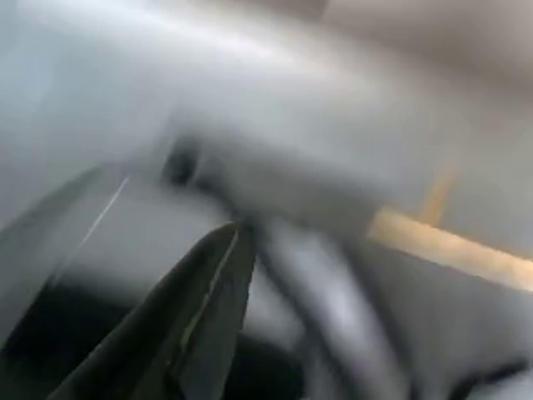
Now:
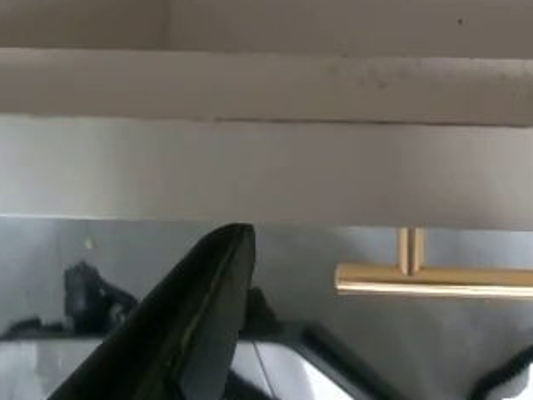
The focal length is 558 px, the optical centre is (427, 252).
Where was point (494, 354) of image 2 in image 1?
[488, 362]
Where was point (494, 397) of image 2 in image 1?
[477, 397]
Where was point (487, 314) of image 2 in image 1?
[492, 317]
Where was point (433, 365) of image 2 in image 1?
[431, 350]
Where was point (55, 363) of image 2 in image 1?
[140, 213]
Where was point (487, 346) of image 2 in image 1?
[484, 347]
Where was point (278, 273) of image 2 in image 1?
[325, 229]
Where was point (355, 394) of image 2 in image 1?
[367, 305]
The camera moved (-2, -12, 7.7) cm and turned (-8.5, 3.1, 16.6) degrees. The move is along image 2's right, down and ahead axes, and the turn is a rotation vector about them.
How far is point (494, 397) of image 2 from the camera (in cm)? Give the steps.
Same point in image 1: (477, 397)
Lens distortion: small
With the camera's turn undone = (477, 397) rotated by (8.5, -3.1, -16.6) degrees = (473, 297)
Parallax in y = 297 - 397 = -100 px
Pixels from centre = 297 - 252 = 45 px
Depth = (focal length * move down - pixels from centre * move ahead) / parallax = (558 * (-12) - 45 * 7.7) / (-100) = (-6696 - 346.5) / (-100) = -7042.5 / (-100) = 70.4 cm
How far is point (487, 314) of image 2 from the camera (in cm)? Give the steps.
Same point in image 1: (492, 317)
Lens distortion: small
With the camera's turn undone = (492, 317) rotated by (8.5, -3.1, -16.6) degrees = (466, 218)
Parallax in y = 218 - 314 = -96 px
Pixels from centre = 218 - 252 = -34 px
Depth = (focal length * move down - pixels from centre * move ahead) / parallax = (558 * (-12) - (-34) * 7.7) / (-96) = (-6696 - (-261.8)) / (-96) = -6434.2 / (-96) = 67.0 cm
